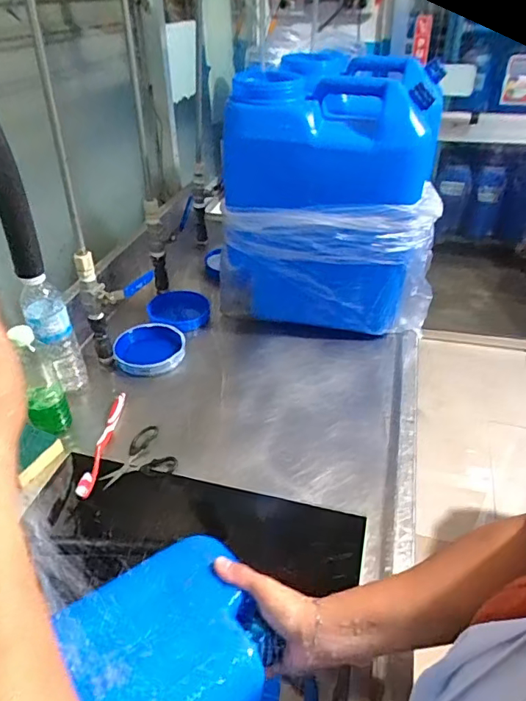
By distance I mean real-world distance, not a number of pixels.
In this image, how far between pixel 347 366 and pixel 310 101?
0.438 meters

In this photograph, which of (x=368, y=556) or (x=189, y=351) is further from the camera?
(x=189, y=351)

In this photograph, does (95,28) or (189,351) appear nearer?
(189,351)

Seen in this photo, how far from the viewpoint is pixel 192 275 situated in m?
1.144

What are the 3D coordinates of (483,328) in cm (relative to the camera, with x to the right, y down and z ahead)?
(114.1, -11.2, 258.8)

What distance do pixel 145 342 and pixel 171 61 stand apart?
71.8 centimetres

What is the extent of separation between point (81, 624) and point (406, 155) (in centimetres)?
74.5

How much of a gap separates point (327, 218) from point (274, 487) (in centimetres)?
43.0

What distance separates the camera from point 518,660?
261 mm

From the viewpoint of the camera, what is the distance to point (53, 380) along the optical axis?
2.359ft

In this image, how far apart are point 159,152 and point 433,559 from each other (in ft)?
3.683

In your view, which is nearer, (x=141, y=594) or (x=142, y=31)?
(x=141, y=594)

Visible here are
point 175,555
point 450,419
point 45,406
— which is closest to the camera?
point 175,555

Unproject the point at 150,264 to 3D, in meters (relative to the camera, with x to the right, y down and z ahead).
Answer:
(-0.231, -0.176, 1.029)

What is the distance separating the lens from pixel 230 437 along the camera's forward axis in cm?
75.0

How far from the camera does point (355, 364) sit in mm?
883

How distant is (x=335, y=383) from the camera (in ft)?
2.772

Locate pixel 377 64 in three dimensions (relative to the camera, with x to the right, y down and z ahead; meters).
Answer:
(0.223, -0.558, 0.974)

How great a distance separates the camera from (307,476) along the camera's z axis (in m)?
0.696

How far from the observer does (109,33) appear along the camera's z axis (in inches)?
59.84

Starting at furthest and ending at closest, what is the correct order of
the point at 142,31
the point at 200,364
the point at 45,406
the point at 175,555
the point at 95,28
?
the point at 95,28, the point at 142,31, the point at 200,364, the point at 45,406, the point at 175,555

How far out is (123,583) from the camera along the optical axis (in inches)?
19.60

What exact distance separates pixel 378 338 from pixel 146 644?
2.158 feet
